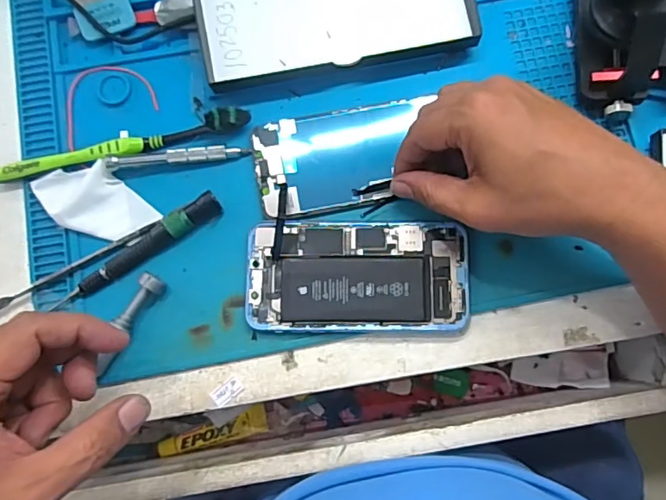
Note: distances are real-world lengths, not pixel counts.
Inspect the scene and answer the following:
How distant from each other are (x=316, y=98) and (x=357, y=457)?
0.26 m

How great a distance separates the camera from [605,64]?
0.36 metres

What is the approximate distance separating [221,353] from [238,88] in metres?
0.19

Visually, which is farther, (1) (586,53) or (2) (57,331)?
(1) (586,53)

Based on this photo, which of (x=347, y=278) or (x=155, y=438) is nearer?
(x=347, y=278)

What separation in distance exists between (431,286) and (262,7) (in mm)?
238

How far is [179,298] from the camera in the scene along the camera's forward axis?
368 mm

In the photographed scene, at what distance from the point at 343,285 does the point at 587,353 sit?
229 mm

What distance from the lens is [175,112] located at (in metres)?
0.39

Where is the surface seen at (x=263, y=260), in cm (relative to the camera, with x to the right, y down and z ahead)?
(-4.6, 0.7, 36.3)

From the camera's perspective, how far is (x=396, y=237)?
35.9 cm

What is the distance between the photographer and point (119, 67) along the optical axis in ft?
1.29

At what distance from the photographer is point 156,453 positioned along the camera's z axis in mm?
445

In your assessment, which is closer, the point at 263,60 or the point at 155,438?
the point at 263,60

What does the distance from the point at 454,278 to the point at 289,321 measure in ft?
0.37

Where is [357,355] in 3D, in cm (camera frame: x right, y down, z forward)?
(1.7, 7.1, 35.8)

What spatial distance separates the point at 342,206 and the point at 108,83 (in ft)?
0.64

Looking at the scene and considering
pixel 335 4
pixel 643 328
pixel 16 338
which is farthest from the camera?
pixel 335 4

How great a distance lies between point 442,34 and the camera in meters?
0.38

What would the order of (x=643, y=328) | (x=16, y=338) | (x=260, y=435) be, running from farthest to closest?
(x=260, y=435) → (x=643, y=328) → (x=16, y=338)

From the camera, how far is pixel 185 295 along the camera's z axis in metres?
0.37

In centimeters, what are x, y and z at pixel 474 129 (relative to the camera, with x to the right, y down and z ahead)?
(7.6, -6.4, 27.7)

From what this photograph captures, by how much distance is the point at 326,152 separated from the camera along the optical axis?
0.37 metres
